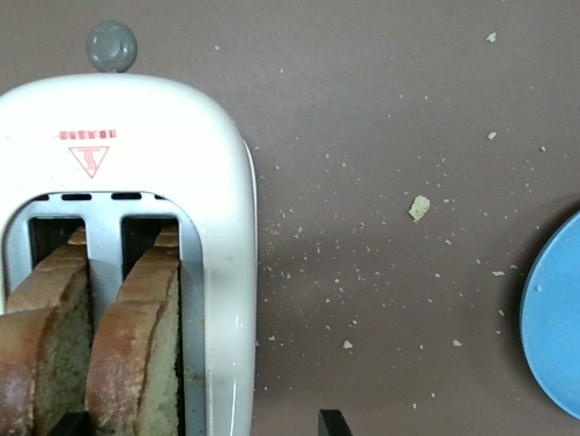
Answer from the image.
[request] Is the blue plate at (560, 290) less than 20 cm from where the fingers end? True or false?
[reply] false
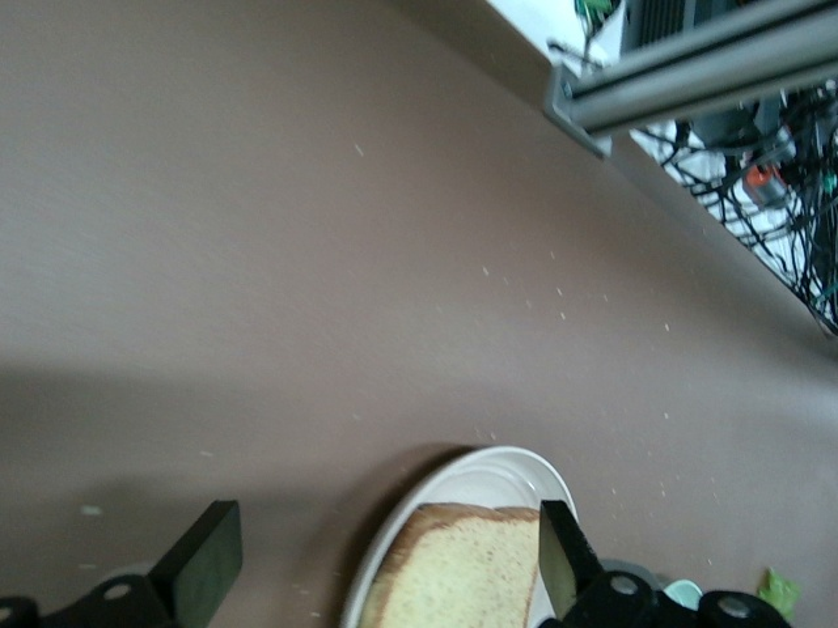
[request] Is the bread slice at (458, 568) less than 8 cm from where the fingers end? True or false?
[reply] false
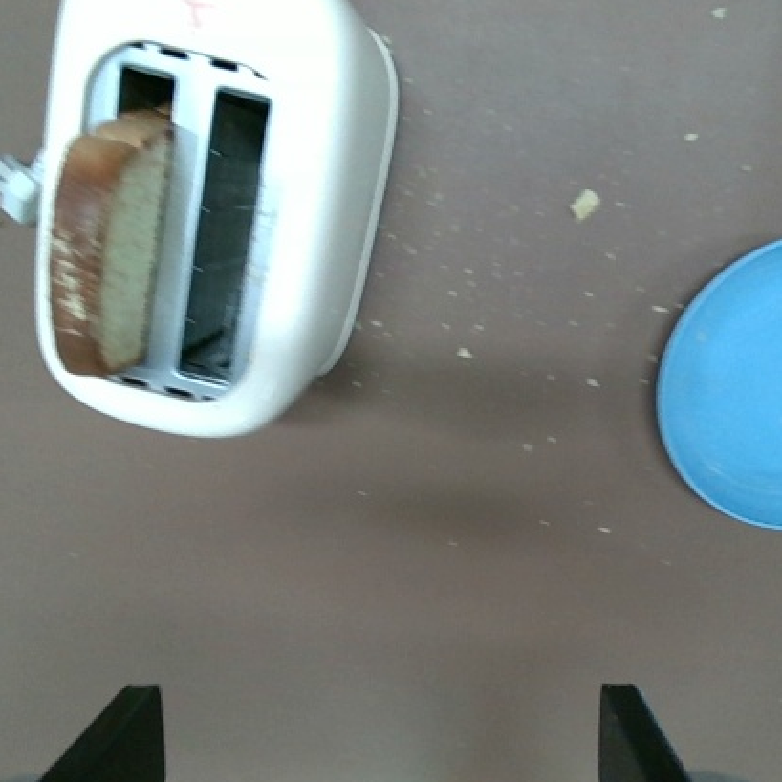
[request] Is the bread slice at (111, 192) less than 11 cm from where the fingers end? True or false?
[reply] false
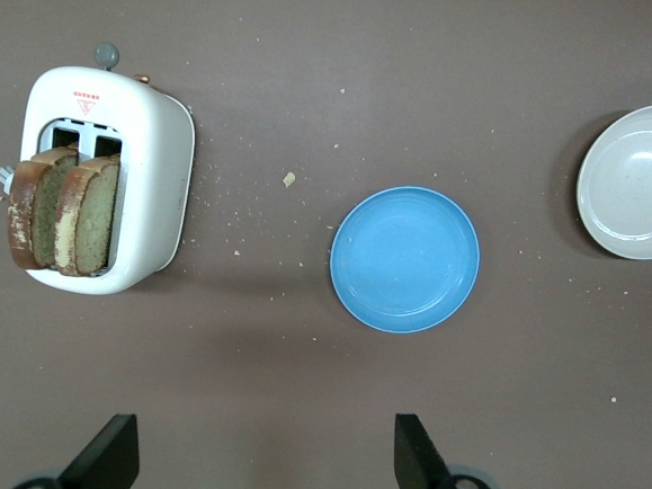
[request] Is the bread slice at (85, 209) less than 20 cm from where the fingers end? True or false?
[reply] false
